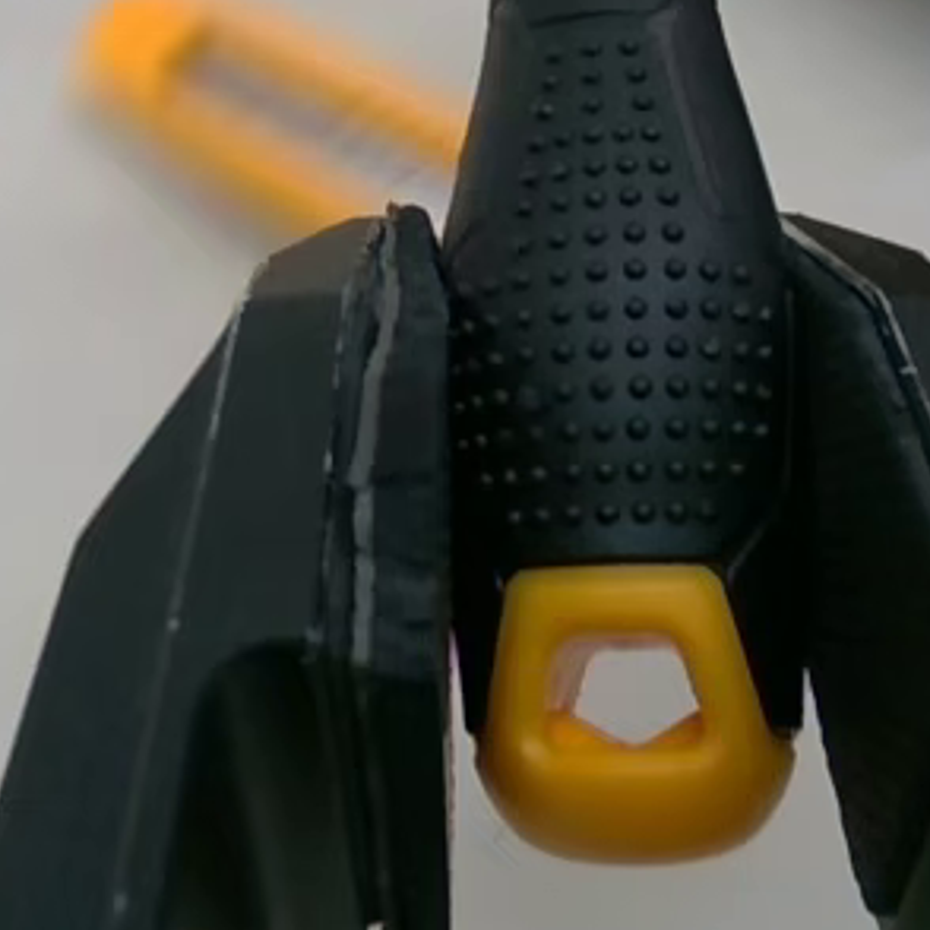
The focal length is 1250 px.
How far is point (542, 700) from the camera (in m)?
0.071
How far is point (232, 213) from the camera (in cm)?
21.7
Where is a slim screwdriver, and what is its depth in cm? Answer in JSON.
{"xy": [621, 336], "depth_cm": 7.6}
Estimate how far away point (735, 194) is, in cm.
8.0
